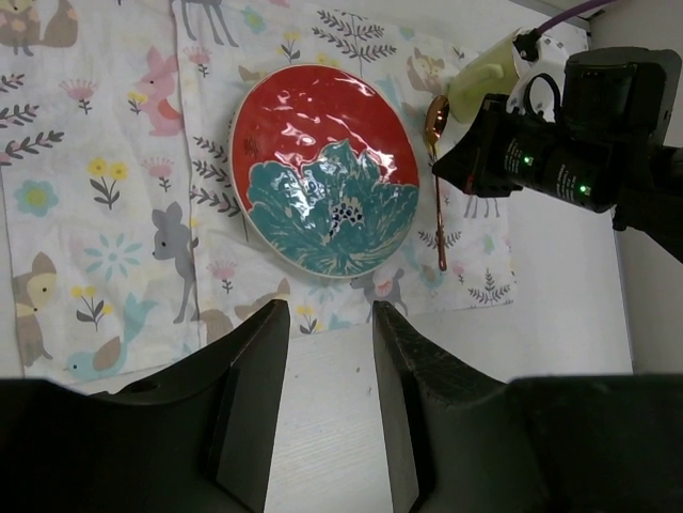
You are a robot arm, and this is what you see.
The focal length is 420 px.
[request] Quick one: depth of the table near <331, 428>, in inches? No need to be exact.
[reply] 16 inches
[request] Which object lies further away from the lens, the point at <128, 367> or the point at <292, 496>?
[reply] the point at <292, 496>
[request] How far away does the point at <131, 278> sit from the point where this was shot, in inches? No need to be exact.
[reply] 13 inches
